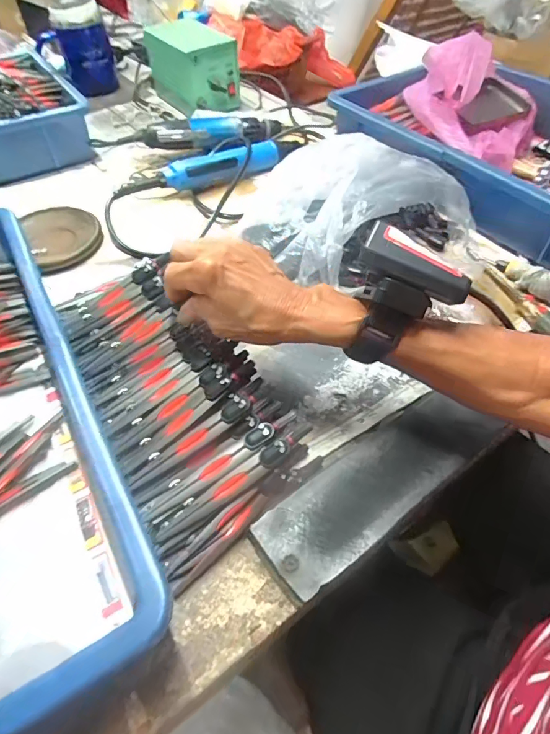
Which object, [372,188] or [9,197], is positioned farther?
[9,197]

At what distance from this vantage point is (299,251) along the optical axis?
43.2 centimetres

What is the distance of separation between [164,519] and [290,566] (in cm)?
8.9

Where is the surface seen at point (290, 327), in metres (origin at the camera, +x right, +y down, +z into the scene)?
(0.010, -0.026, 0.292)

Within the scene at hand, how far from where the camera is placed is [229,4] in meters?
0.906

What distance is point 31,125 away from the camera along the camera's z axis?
1.863 feet

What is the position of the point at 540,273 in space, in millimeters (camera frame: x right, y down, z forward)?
(261, -92, 428)

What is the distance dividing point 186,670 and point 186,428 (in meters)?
0.146

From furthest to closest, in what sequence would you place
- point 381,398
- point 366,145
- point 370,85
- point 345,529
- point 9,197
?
1. point 370,85
2. point 9,197
3. point 366,145
4. point 381,398
5. point 345,529

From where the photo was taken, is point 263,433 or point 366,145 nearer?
point 263,433

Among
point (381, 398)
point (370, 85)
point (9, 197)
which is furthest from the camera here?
point (370, 85)

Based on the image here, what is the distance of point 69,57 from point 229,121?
1.208 feet

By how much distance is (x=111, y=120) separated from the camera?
718mm

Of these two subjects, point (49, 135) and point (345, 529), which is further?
point (49, 135)

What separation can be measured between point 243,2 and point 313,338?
37.44 inches

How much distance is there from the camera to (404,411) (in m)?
0.351

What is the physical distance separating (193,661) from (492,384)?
0.246 meters

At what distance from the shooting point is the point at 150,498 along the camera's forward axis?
0.298 metres

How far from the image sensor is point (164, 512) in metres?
0.294

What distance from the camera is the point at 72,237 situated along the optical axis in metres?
0.518

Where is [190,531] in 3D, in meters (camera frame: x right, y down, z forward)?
(-0.056, 0.109, 0.288)

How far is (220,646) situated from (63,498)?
0.491 feet

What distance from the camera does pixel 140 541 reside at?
0.761 feet
